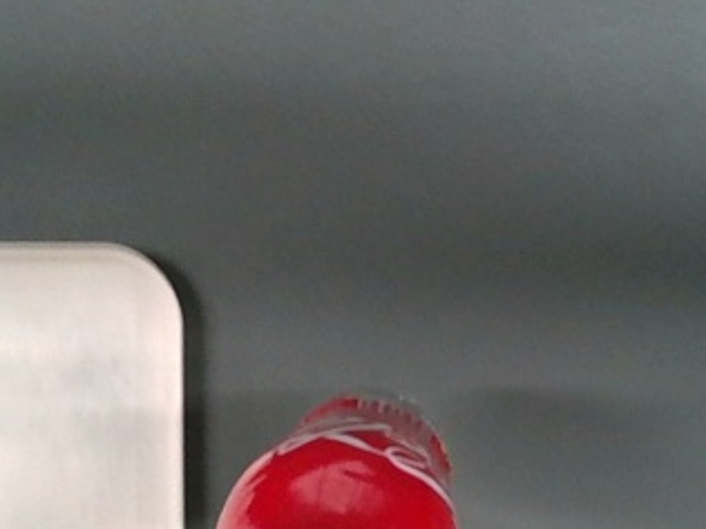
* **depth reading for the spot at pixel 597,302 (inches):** 14.9
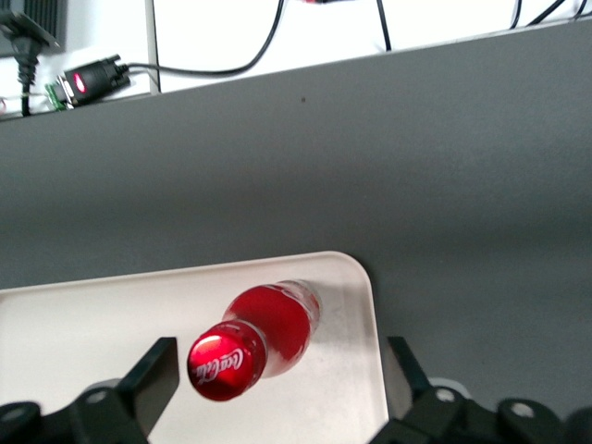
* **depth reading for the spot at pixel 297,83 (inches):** 13.4
